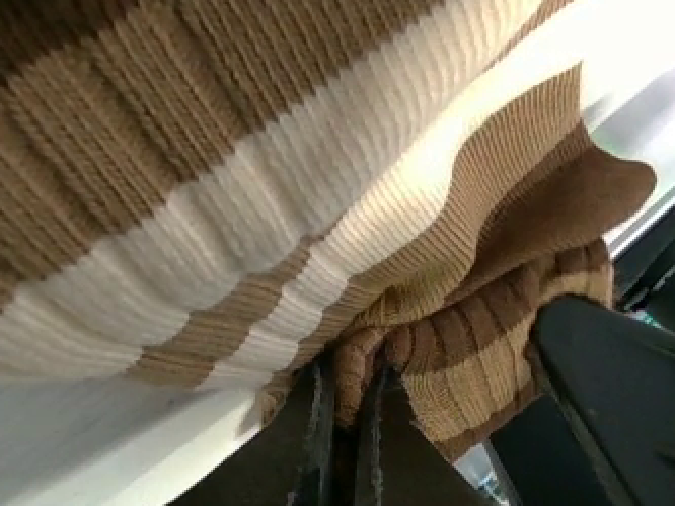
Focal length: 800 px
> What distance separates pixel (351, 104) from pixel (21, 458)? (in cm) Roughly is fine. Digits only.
7
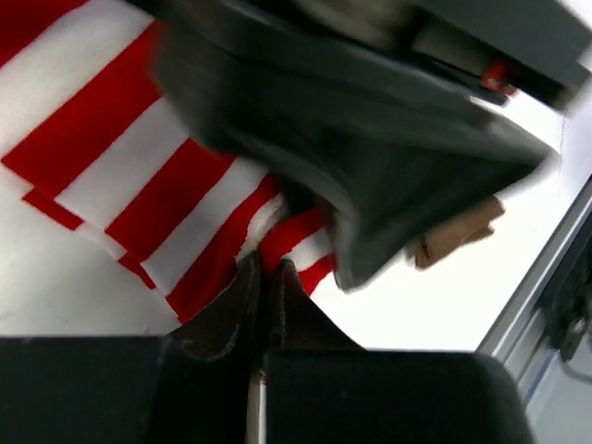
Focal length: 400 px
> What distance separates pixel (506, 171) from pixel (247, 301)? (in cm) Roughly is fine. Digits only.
7
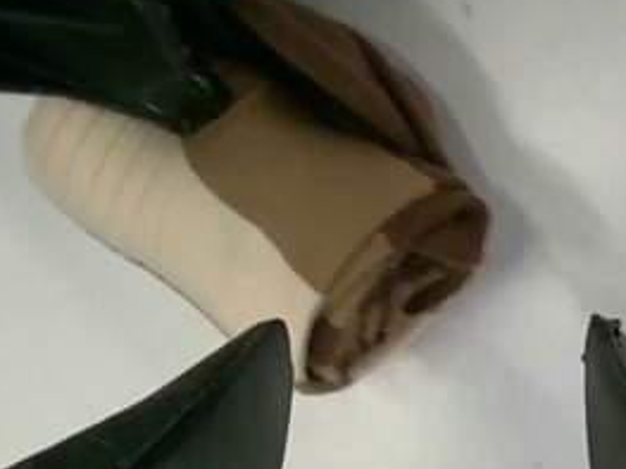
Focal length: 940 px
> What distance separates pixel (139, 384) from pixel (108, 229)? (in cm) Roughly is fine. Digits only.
7
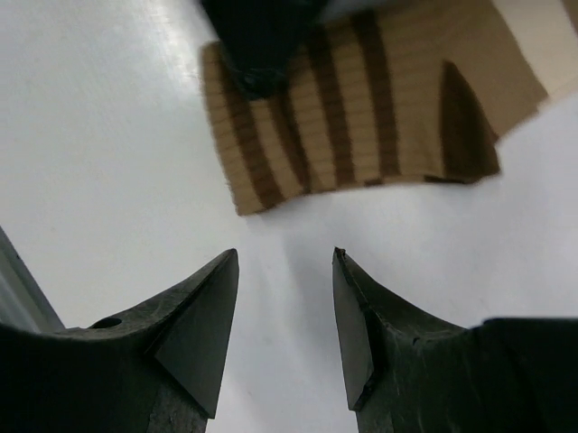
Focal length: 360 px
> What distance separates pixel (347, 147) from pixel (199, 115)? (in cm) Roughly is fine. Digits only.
8
